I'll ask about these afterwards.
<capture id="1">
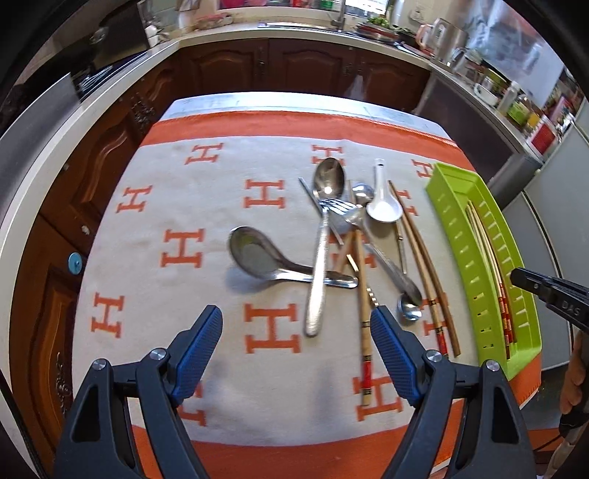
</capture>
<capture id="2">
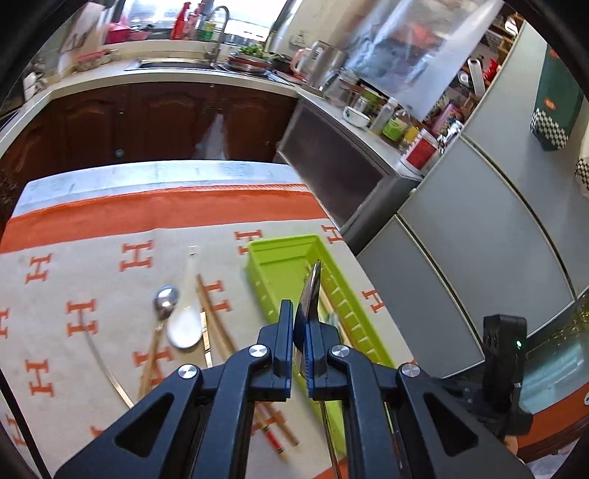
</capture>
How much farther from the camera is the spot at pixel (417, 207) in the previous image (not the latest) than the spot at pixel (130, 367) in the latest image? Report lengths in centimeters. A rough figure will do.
10

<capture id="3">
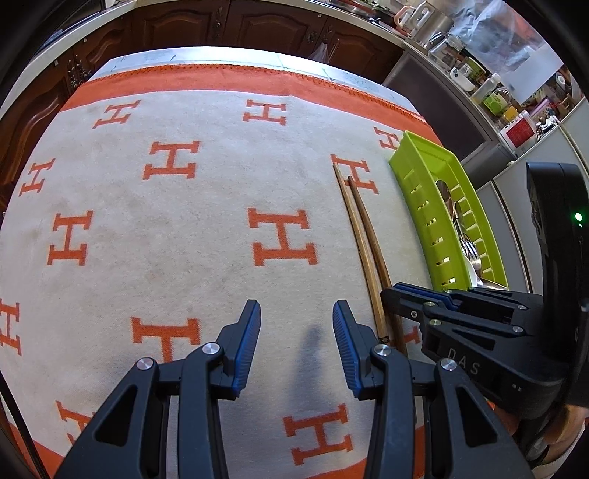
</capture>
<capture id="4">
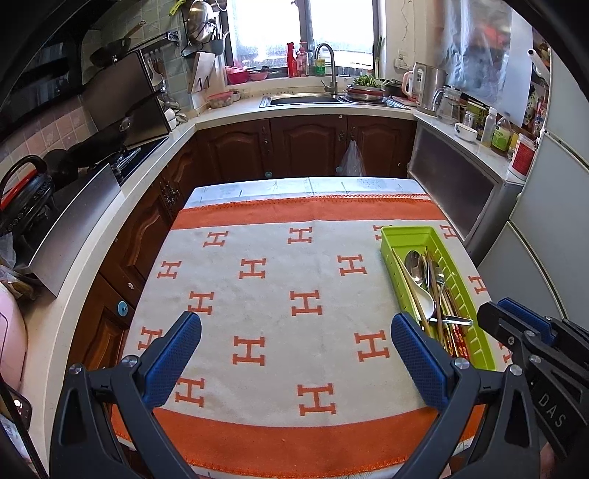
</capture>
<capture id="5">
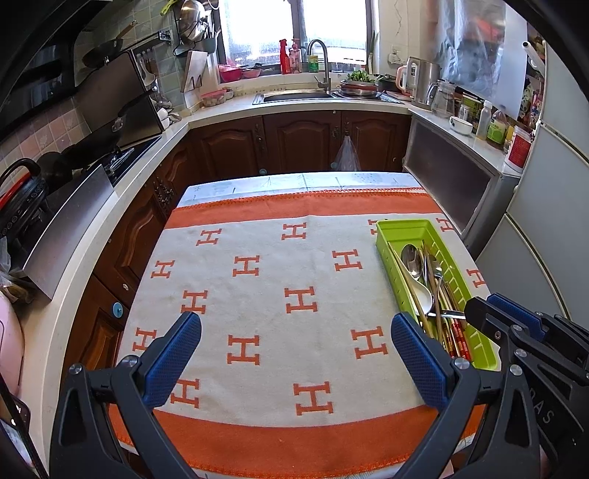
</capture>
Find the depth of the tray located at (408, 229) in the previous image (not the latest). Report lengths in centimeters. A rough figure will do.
39

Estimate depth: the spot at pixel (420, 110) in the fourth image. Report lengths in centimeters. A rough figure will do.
92

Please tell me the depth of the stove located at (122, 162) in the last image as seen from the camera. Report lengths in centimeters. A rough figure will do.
59

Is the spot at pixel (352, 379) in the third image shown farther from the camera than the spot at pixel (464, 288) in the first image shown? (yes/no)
no

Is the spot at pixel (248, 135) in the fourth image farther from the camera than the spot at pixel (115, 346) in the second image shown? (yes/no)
yes

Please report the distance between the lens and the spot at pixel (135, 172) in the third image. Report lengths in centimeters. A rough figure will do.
14

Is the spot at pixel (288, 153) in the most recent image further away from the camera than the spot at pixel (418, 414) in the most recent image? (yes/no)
yes

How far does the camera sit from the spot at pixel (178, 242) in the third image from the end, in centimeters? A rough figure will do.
14

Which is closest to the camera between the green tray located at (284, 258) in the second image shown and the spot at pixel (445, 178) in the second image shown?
green tray located at (284, 258) in the second image shown

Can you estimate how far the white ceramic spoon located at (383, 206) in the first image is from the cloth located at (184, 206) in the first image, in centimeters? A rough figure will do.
23

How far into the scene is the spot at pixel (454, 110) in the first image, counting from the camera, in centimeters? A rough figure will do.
61

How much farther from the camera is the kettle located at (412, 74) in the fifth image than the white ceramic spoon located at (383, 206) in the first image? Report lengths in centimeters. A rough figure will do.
57

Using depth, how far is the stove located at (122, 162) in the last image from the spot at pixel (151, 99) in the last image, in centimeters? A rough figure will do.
30

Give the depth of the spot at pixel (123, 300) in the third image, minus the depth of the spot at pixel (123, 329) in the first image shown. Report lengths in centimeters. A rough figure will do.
-5

